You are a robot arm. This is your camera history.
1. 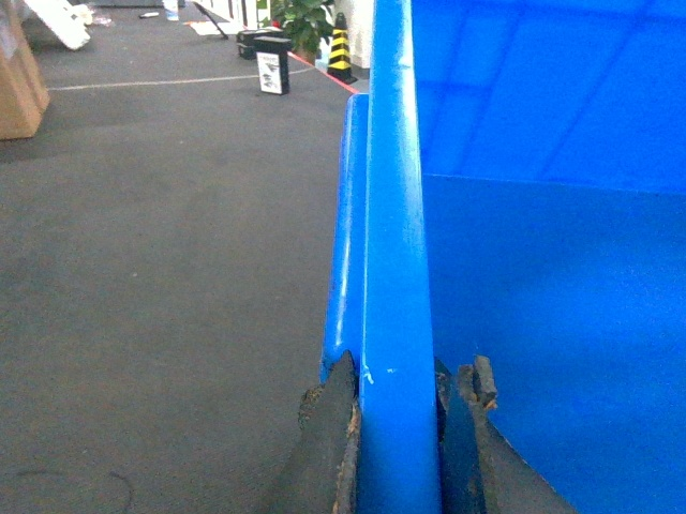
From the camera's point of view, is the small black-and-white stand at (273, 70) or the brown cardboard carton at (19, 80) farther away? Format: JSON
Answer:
{"result": "small black-and-white stand"}
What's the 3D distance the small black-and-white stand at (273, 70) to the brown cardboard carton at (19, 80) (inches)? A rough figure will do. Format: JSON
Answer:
{"result_in": 23}
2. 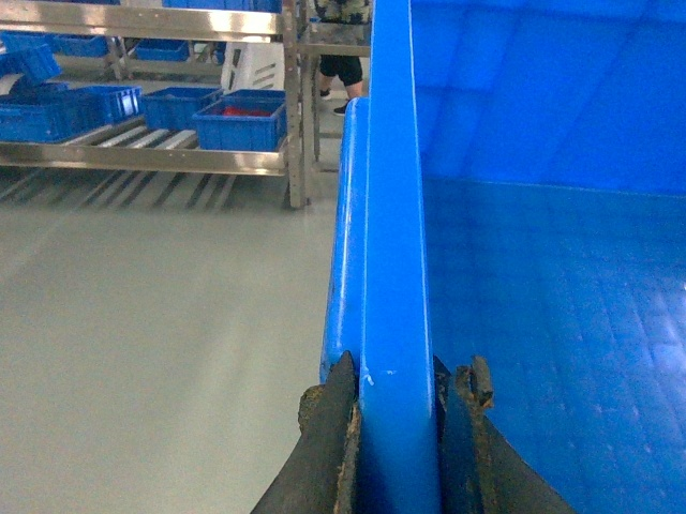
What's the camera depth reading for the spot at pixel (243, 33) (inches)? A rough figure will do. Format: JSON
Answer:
{"result_in": 60}
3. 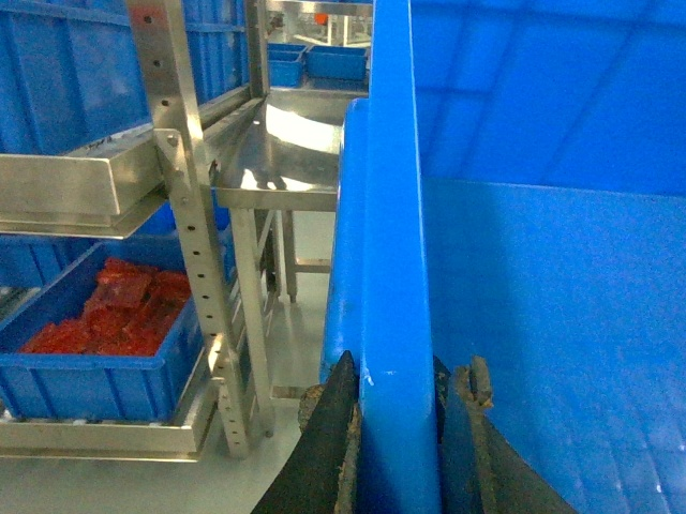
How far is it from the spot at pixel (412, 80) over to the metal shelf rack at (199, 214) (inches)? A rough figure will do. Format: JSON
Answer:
{"result_in": 24}
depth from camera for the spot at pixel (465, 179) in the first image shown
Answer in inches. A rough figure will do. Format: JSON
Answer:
{"result_in": 12}
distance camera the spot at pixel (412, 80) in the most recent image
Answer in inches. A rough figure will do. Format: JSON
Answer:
{"result_in": 5}
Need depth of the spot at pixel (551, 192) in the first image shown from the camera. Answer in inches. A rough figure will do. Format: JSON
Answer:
{"result_in": 12}
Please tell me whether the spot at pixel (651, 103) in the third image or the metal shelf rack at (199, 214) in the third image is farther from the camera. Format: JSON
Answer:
{"result": "metal shelf rack at (199, 214) in the third image"}
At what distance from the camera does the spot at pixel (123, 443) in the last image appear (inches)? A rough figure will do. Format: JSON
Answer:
{"result_in": 33}
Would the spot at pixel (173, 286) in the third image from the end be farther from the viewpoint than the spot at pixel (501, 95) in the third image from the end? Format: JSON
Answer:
{"result": true}
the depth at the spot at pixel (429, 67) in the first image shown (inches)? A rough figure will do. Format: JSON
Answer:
{"result_in": 9}
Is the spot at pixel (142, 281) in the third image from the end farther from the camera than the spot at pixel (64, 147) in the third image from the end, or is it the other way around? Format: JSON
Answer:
{"result": "spot at pixel (64, 147) in the third image from the end"}
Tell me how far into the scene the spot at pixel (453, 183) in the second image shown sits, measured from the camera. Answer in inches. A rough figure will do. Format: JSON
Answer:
{"result_in": 13}
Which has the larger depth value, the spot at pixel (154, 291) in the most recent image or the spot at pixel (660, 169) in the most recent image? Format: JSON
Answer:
{"result": "spot at pixel (154, 291) in the most recent image"}
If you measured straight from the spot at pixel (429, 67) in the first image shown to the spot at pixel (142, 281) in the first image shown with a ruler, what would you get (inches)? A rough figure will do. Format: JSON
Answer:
{"result_in": 18}
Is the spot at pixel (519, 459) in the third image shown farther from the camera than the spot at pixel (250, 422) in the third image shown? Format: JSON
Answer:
{"result": false}
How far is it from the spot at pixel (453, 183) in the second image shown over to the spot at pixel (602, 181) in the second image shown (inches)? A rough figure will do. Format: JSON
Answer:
{"result_in": 4}
